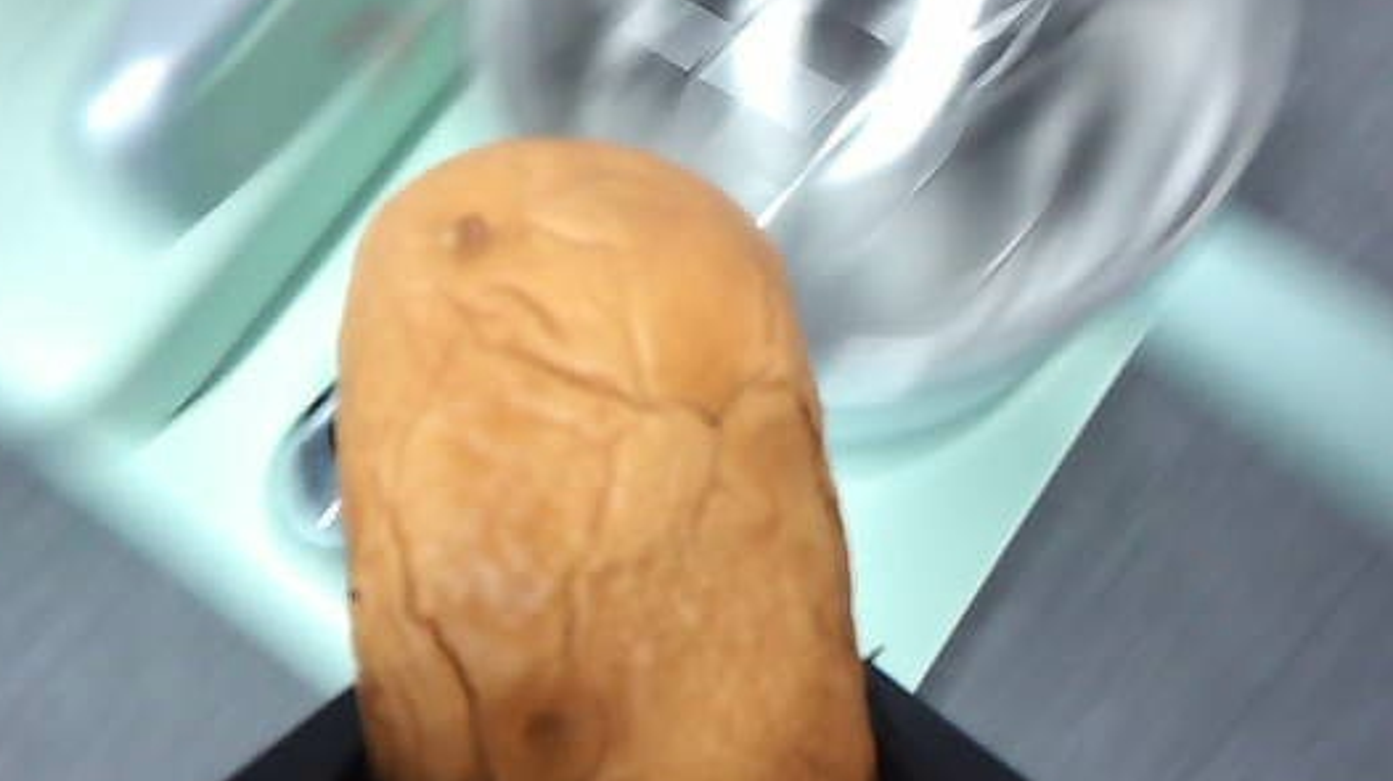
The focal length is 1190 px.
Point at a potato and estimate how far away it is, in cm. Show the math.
Pixel: (615, 689)
Edge pixels: (356, 635), (847, 568)
Size in the image = √((847 − 356)² + (635 − 568)²) = 496 px
Real size ≈ 4.3 cm
Depth = focal length × real size / size in the image = 1190 × 4.3 / 496 = 10.3 cm
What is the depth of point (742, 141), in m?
0.285
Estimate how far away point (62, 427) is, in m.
0.283
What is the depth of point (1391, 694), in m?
0.333
